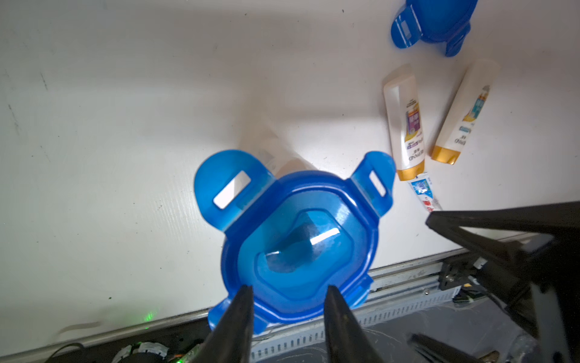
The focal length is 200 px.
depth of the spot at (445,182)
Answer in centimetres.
31.4
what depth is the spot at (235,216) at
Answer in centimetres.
8.9
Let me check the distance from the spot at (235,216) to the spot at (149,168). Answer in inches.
6.5
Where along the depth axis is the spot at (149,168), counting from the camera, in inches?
8.0
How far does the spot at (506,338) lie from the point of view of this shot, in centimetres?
56.9
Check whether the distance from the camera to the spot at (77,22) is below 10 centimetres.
No
